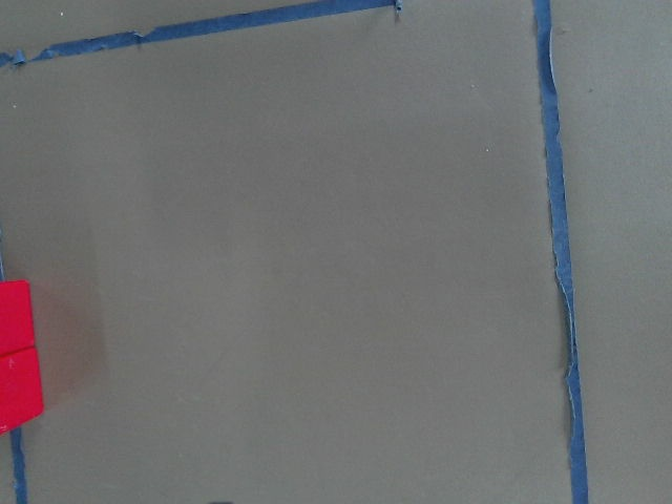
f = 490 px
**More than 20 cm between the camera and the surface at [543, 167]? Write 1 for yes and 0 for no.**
1

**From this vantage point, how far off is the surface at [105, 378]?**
35.2 cm.

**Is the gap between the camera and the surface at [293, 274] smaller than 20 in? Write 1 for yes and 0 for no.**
1

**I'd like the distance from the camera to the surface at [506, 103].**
31.3 cm.

